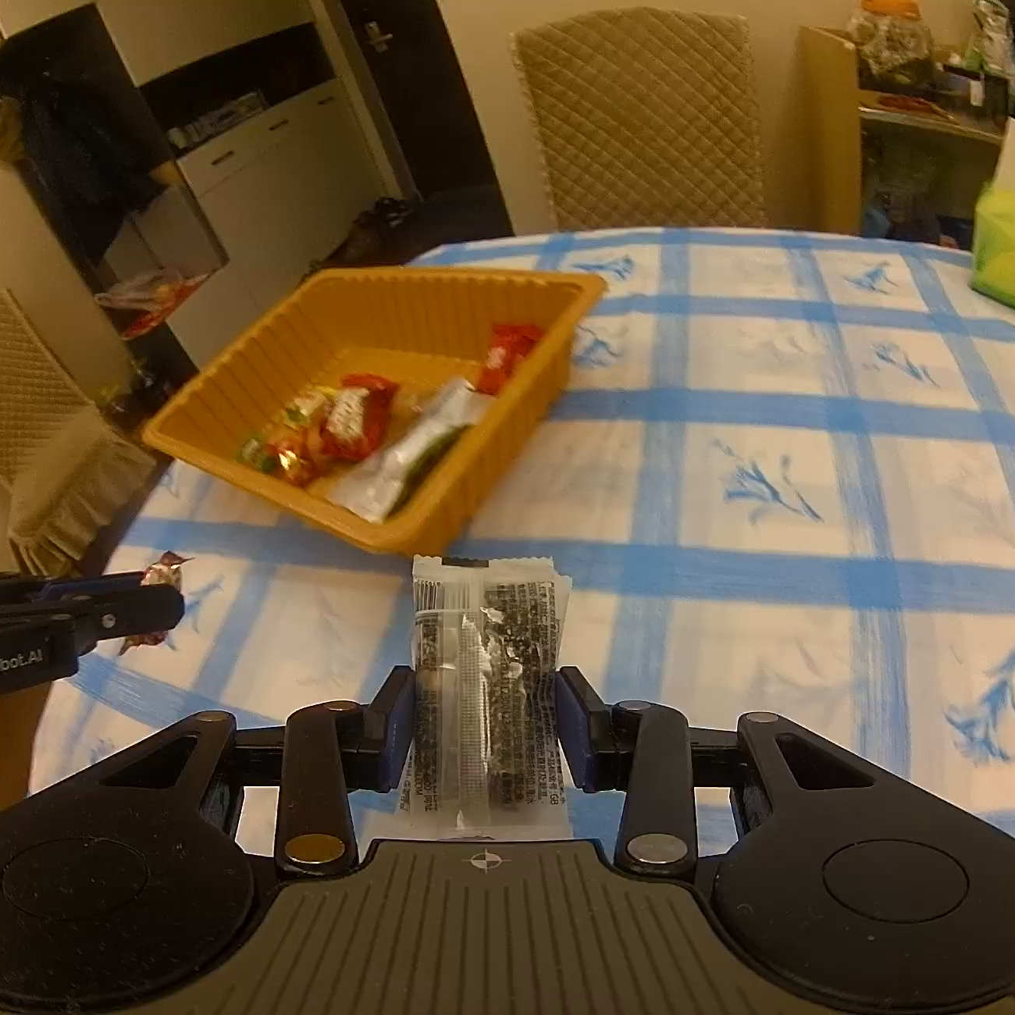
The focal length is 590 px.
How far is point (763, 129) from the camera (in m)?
0.890
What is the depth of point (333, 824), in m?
0.062
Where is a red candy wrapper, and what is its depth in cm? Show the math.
Position in the image: (354, 431)
Edge pixels: (329, 410), (387, 425)
Size in pixels = √((387 − 329)² + (425 − 410)²) = 60 px
True size ≈ 4.0 cm
Distance = focal length × true size / size in pixels = 590 × 4.0 / 60 = 39.3 cm
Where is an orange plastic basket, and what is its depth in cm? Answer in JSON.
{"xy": [410, 325], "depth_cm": 42.3}
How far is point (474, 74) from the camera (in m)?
0.993
